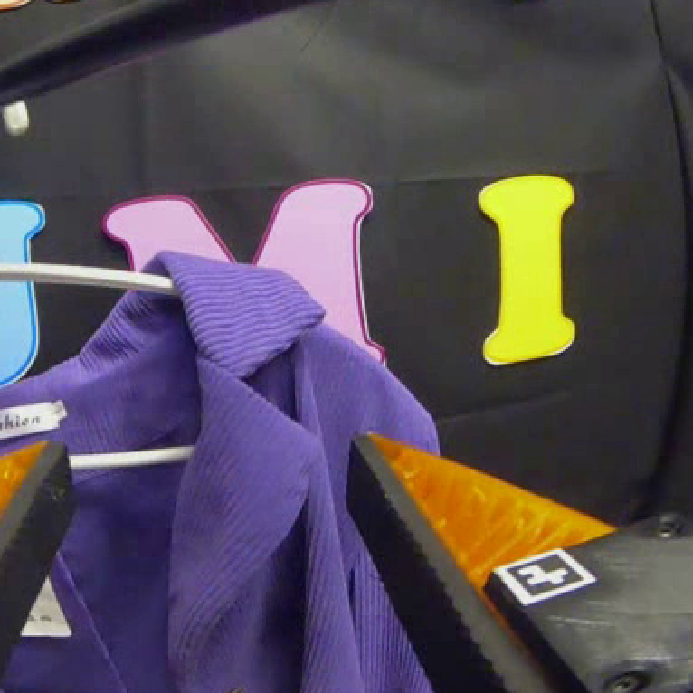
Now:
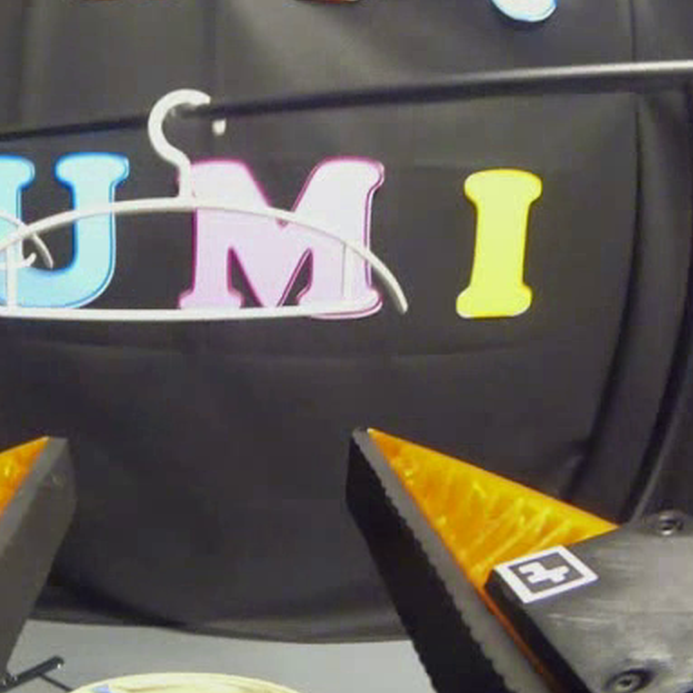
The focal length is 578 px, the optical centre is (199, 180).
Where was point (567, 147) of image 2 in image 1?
[596, 139]
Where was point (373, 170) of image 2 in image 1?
[358, 194]
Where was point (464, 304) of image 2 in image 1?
[493, 349]
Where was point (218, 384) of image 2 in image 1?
hidden
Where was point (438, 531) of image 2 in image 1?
on the gripper
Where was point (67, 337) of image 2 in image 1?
hidden
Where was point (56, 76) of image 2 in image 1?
out of view
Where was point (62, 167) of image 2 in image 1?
out of view
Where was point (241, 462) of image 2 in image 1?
hidden
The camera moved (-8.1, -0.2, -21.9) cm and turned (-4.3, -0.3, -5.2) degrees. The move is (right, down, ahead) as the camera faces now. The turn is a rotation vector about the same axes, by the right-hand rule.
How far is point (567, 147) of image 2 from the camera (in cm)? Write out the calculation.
In image 1: (596, 139)
Lens distortion: too large to triangulate
Depth by eye ~ 93.1 cm
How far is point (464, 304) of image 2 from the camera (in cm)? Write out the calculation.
In image 1: (493, 349)
Lens distortion: too large to triangulate
Depth by eye ~ 91.0 cm
